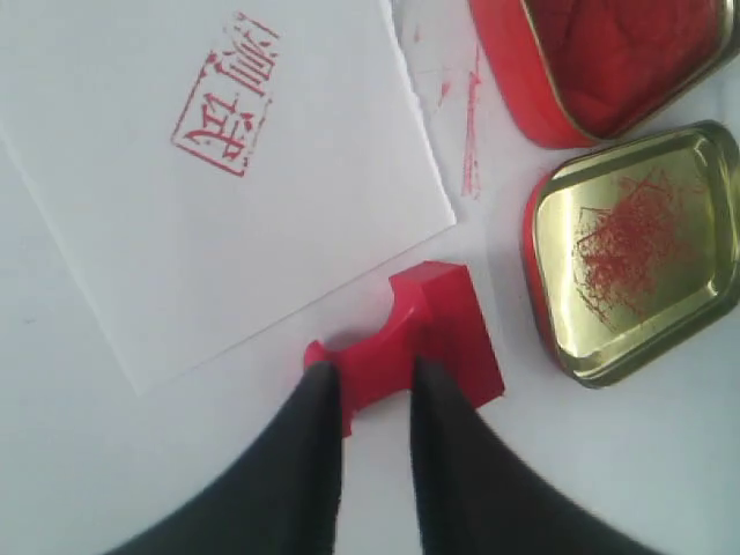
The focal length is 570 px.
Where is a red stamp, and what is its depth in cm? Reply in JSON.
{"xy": [222, 118], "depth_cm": 14.6}
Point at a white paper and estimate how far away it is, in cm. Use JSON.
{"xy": [191, 253], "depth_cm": 14.1}
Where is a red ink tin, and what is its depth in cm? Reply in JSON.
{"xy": [584, 68], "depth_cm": 20.1}
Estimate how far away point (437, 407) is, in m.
0.095
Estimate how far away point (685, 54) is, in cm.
22.6
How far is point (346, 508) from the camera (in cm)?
16.2
